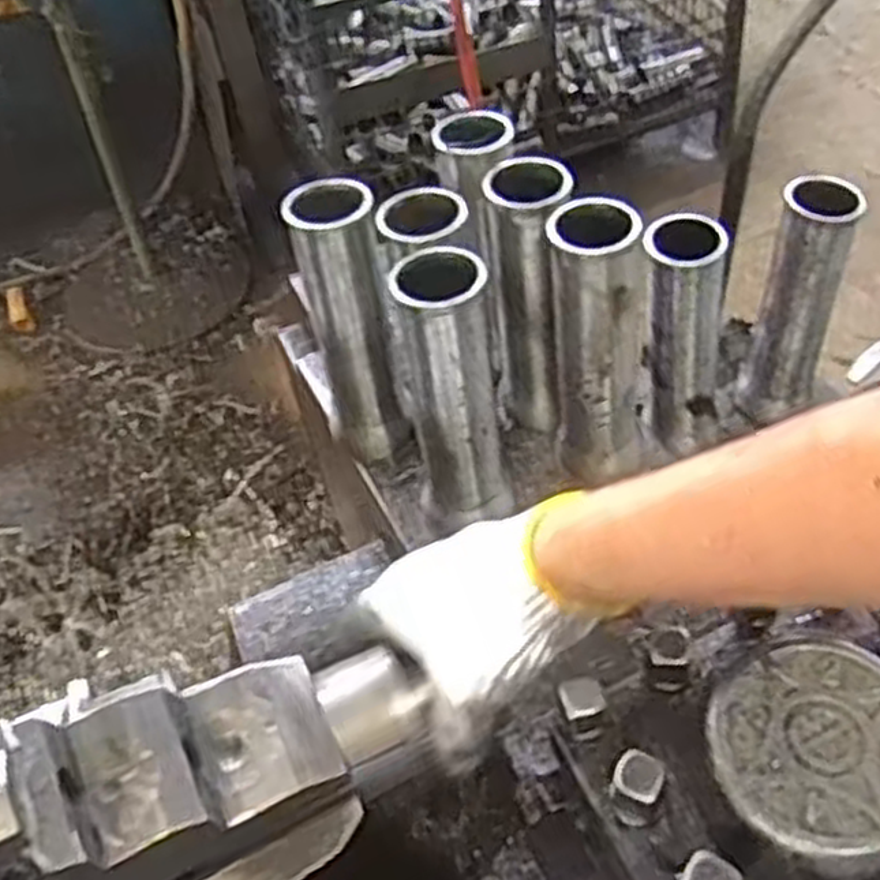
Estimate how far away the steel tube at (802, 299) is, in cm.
72.6
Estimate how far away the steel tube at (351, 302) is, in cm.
64.9
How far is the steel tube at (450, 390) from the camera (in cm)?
59.5
